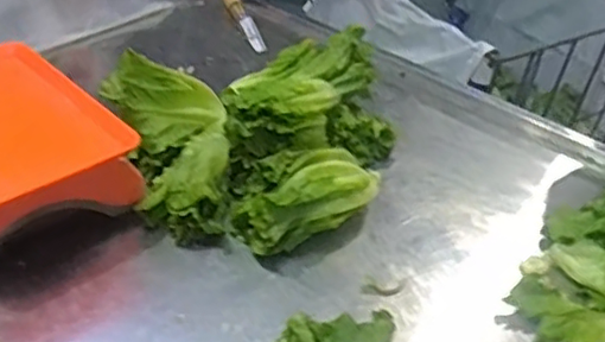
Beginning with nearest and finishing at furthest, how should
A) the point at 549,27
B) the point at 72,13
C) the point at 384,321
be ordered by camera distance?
the point at 384,321 < the point at 72,13 < the point at 549,27

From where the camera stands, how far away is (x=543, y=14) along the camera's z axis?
2054 millimetres

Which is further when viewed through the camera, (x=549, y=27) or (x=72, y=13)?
(x=549, y=27)

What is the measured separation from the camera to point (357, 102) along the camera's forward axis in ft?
3.378

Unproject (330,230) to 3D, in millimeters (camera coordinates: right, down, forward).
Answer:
(28, 71, 818)

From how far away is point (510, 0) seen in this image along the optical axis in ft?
6.919

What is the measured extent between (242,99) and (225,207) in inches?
5.14

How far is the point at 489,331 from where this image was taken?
73.3 cm

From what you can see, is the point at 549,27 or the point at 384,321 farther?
the point at 549,27

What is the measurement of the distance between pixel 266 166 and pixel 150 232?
161mm

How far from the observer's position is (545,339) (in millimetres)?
735

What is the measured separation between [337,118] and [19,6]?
0.713m

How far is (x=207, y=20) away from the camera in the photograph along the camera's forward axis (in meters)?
1.320

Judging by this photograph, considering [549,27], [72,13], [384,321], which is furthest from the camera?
[549,27]

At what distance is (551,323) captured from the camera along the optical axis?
0.747 meters

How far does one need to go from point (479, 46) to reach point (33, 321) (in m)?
1.094

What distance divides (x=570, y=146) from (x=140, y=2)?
0.799 m

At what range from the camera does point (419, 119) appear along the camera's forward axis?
1083 mm

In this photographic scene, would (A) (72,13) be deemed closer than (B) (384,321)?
No

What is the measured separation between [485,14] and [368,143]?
4.501ft

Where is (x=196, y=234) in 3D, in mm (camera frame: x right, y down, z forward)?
(-125, 74, 787)

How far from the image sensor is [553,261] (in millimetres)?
823

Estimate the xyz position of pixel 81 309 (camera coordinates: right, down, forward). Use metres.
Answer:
(-0.236, 0.147, 0.695)
